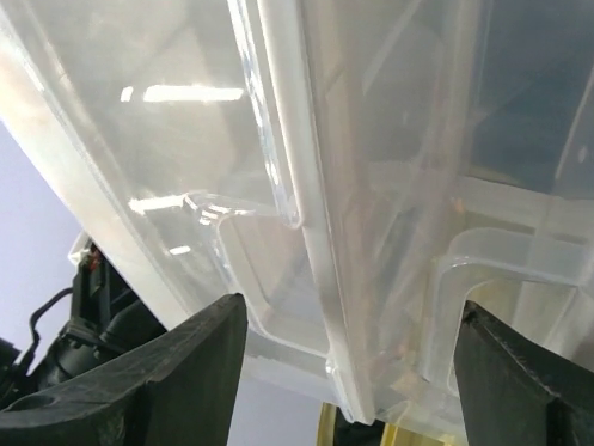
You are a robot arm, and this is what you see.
For this image, determine the depth of the surface at [220, 311].
(A) 131 millimetres (B) 63 millimetres
(A) 131 millimetres
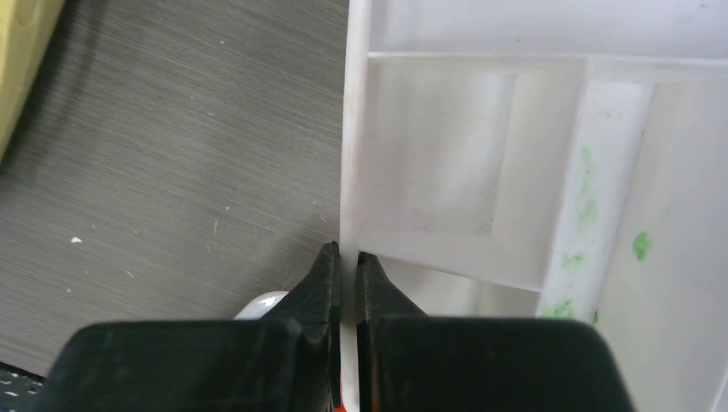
For this image, determine the depth of the surface at [313, 195].
(A) 362 millimetres (B) 202 millimetres
(A) 362 millimetres
